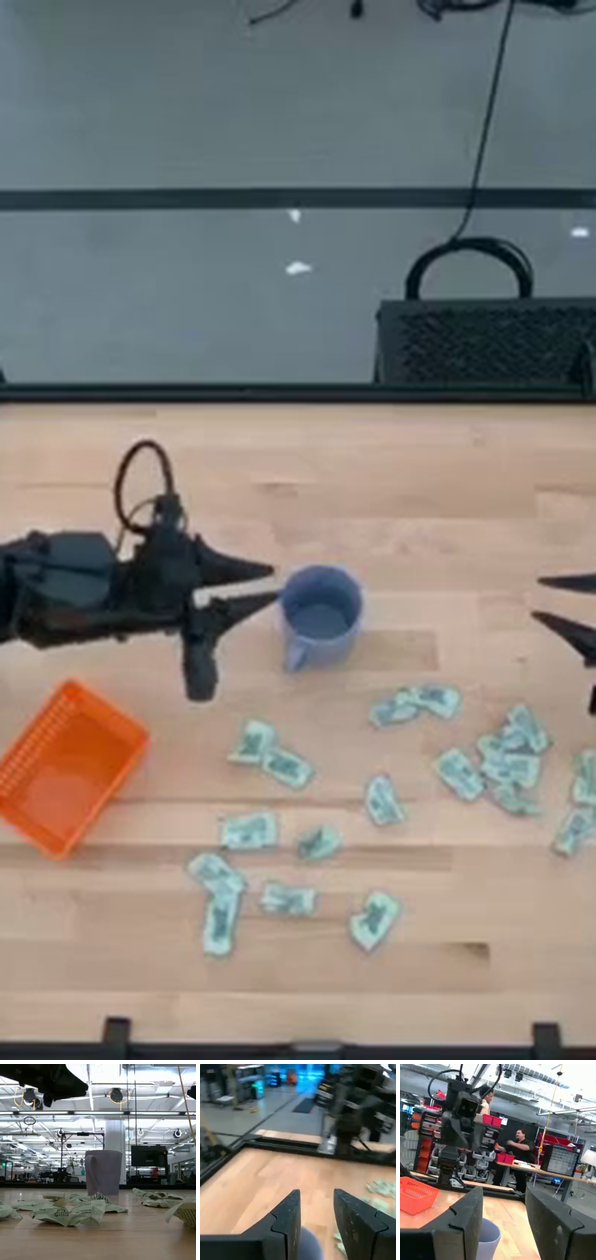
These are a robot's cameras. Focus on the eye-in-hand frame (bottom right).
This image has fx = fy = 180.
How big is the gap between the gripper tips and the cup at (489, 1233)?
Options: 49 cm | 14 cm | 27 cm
27 cm
